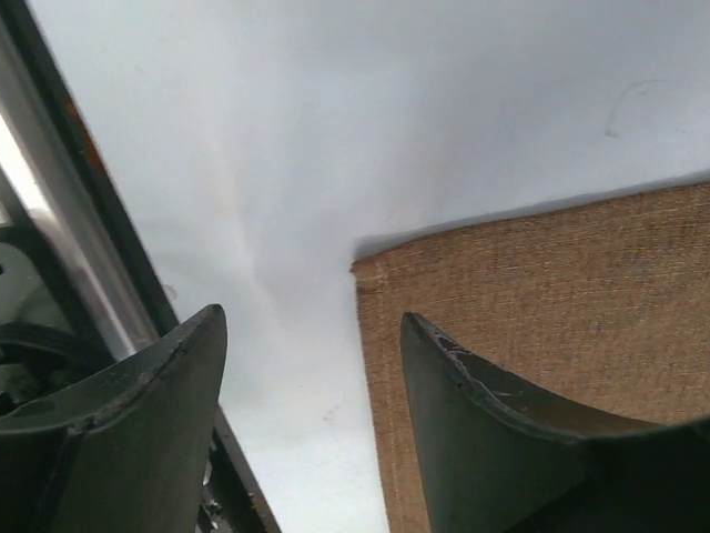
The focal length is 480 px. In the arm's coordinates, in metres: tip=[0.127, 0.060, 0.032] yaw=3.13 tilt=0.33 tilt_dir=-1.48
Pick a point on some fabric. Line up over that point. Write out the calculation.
Fabric: pixel (614, 297)
Where the gripper would land: (312, 278)
Error right in the picture ≈ 0.109 m
Error up in the picture ≈ -0.006 m
Picture right, in the arm's axes = (cos(yaw), sin(yaw)) = (cos(3.13), sin(3.13)) = (-1.000, 0.012)
Picture up, in the arm's axes = (-sin(yaw), cos(yaw)) = (-0.012, -1.000)
Move = error right × picture right + error up × picture up = 0.109 × (-1.000, 0.012) + (-0.006) × (-0.012, -1.000) = (-0.109, 0.007) m
Goal = tip + move = (0.127, 0.060) + (-0.109, 0.007) = (0.018, 0.067) m
Length of the move = √((-0.109)² + 0.007²) = 0.109 m
Lined up before the move (within 0.02 m)? 0.109 ≥ 0.02, so no
